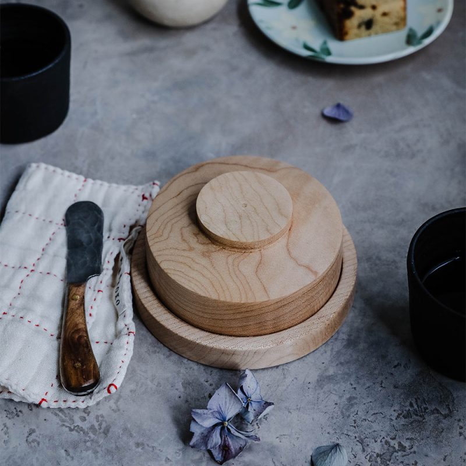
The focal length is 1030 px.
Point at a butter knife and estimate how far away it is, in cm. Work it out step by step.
Pixel: (75, 304)
Edges: (77, 395), (84, 201)
Span in pixels = √((84 − 77)² + (395 − 201)²) = 194 px
True span ≈ 13.5 cm
Depth = focal length × true span ÷ span in pixels = 1030 × 13.5 ÷ 194 = 71.7 cm
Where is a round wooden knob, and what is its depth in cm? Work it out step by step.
Pixel: (244, 209)
Edges: (196, 208), (292, 211)
Span in pixels = √((292 − 196)² + (211 − 208)²) = 96 px
True span ≈ 6.5 cm
Depth = focal length × true span ÷ span in pixels = 1030 × 6.5 ÷ 96 = 69.7 cm
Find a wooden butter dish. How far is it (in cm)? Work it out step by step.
Pixel: (243, 262)
Edges: (133, 271), (355, 256)
Span in pixels = √((355 − 133)² + (271 − 256)²) = 223 px
True span ≈ 14.9 cm
Depth = focal length × true span ÷ span in pixels = 1030 × 14.9 ÷ 223 = 68.8 cm
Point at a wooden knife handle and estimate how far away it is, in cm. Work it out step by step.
Pixel: (76, 346)
Edges: (73, 284), (80, 395)
Span in pixels = √((80 − 73)² + (395 − 284)²) = 111 px
True span ≈ 7.3 cm
Depth = focal length × true span ÷ span in pixels = 1030 × 7.3 ÷ 111 = 67.7 cm
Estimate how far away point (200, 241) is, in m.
0.688
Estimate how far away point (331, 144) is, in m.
0.855
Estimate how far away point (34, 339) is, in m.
0.695
